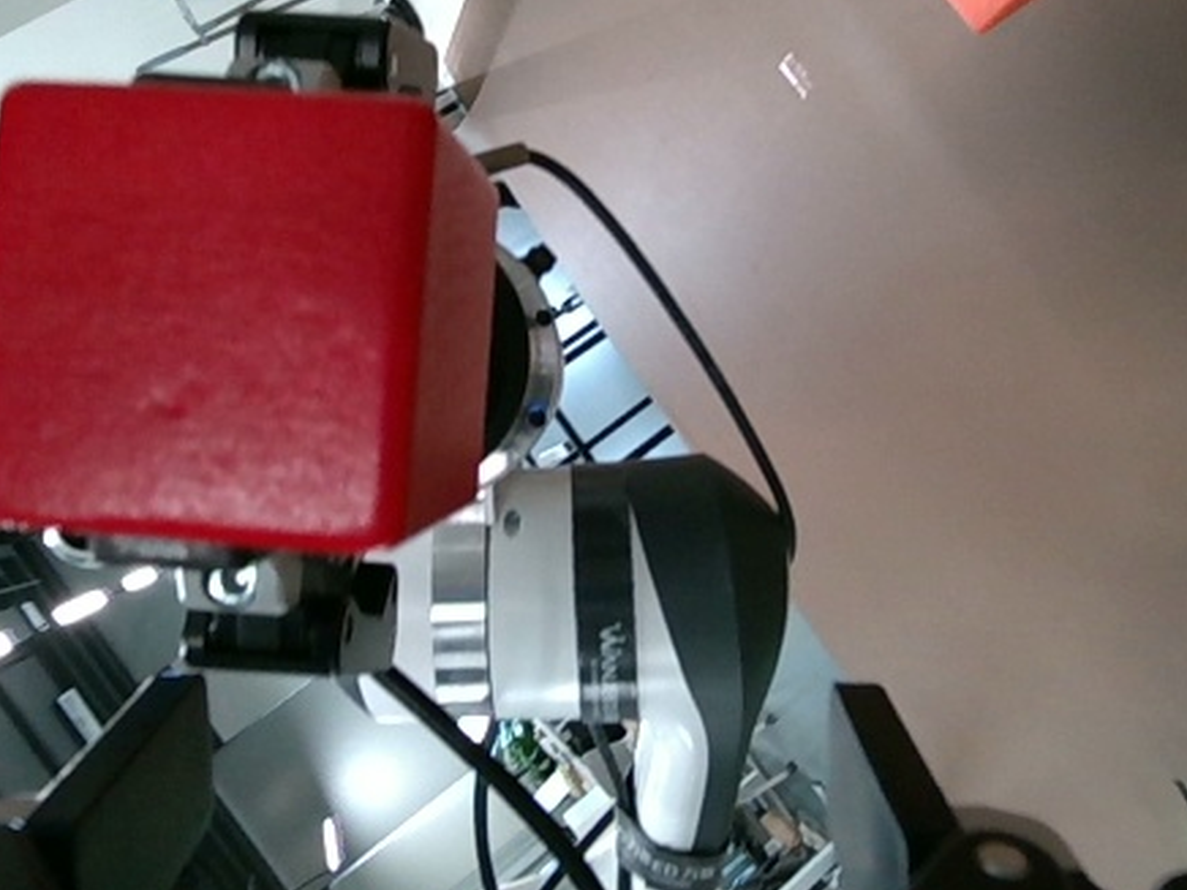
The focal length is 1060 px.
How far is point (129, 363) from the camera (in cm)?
12.9
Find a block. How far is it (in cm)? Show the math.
Pixel: (227, 322)
Edges: (215, 545), (254, 87)
Size in the image = sqrt((254 - 215)^2 + (545 - 87)^2) = 460 px
Actual size ≈ 5.8 cm
Depth = focal length * actual size / size in the image = 1060 * 5.8 / 460 = 13.4 cm
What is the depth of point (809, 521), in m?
1.16
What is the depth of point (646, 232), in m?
1.09
